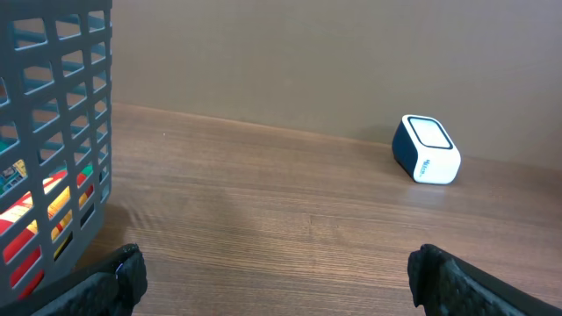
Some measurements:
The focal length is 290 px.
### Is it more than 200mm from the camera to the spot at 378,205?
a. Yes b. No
a.

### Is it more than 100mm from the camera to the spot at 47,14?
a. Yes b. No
a.

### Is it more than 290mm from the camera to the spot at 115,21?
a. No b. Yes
b.

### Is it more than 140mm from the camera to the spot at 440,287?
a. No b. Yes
a.

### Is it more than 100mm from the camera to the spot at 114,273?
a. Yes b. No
b.

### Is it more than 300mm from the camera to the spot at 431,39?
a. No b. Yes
b.

